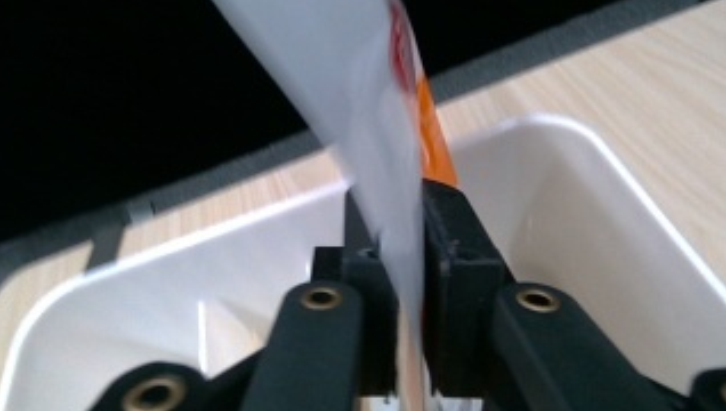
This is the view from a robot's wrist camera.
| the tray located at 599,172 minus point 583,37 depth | -36 inches. |
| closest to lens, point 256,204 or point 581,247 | Point 581,247. |
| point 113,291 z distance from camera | 8 inches. |
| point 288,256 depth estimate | 8 inches. |
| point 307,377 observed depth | 2 inches. |
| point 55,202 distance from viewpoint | 43 inches. |
